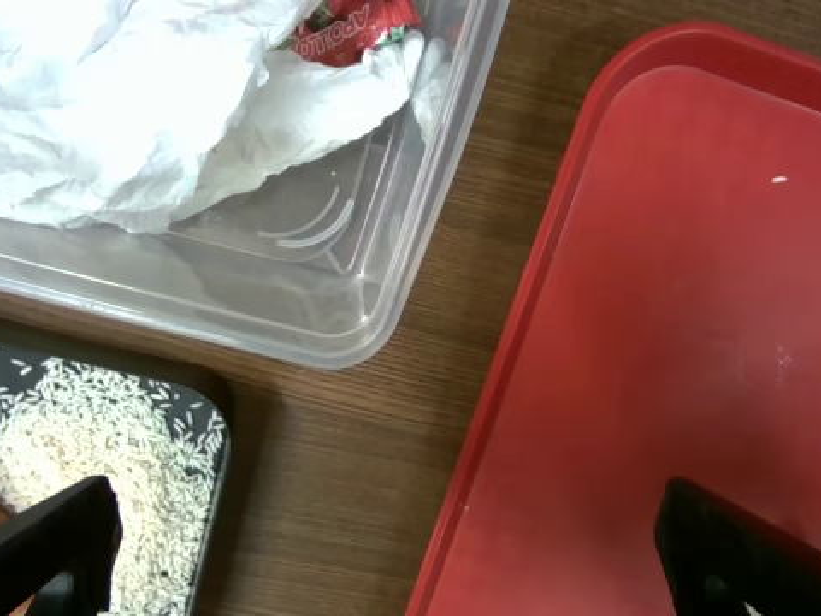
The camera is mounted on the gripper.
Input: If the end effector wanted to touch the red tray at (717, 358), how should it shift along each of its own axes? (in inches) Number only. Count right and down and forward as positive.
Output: +6.3, +2.7, +6.4
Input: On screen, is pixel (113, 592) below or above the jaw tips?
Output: Below
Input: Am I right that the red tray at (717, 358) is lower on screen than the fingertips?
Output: No
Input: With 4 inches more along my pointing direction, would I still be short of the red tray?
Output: Yes
